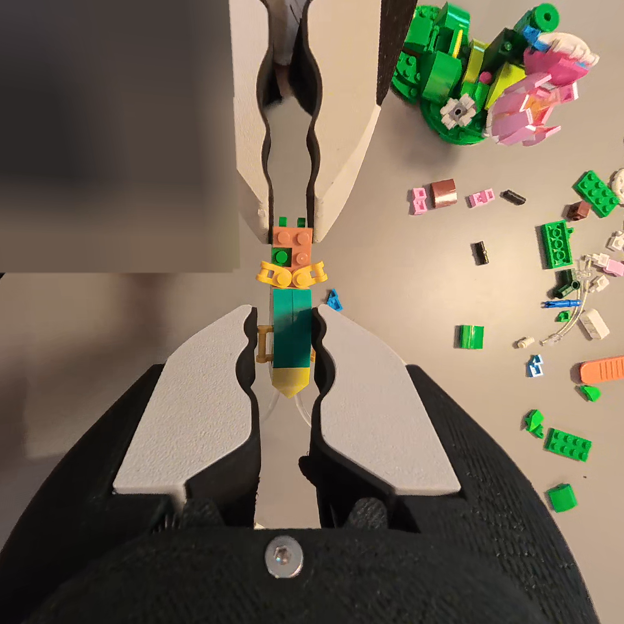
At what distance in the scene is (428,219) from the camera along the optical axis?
23.6 centimetres

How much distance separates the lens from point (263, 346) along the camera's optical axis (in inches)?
5.47

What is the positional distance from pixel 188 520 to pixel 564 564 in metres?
0.061

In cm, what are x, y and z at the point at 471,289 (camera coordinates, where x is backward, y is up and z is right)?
(-24.1, 1.5, 11.1)

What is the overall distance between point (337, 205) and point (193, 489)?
0.117 m

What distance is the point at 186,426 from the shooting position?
0.071m

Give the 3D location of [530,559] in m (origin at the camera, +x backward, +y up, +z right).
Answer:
(-0.054, -0.040, 0.035)

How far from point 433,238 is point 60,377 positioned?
258 millimetres

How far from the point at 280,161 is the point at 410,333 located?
0.144 metres

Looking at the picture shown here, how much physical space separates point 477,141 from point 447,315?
12.0 centimetres

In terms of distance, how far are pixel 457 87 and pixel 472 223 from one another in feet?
0.295

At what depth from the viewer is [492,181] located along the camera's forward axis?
0.808ft

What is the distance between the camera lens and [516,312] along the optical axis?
0.247 meters

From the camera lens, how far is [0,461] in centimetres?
17.8

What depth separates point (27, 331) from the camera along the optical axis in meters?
0.184

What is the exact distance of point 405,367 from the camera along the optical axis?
94 mm

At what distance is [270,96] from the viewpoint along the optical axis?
206 mm

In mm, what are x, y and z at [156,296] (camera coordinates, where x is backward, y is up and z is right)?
(-199, 10, -98)
